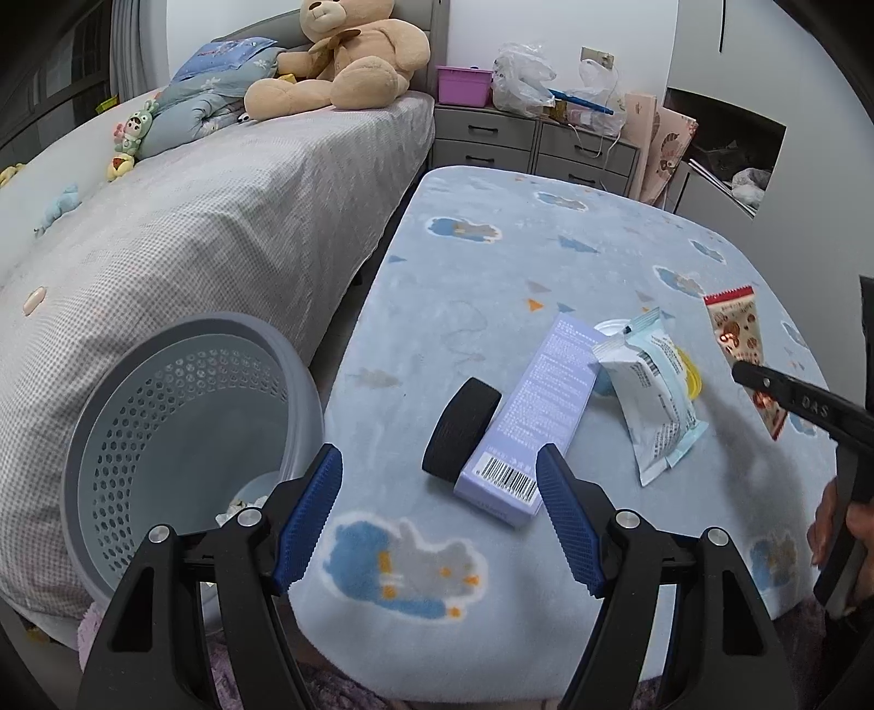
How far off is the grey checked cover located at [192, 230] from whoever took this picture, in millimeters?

301 mm.

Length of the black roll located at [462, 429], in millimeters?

57 mm.

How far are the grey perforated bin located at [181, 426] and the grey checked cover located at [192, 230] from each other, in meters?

0.235 m.

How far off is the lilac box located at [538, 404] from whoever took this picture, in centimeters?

18.8 cm.

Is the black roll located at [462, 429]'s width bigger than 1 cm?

Yes.

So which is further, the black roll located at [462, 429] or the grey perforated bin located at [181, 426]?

The grey perforated bin.

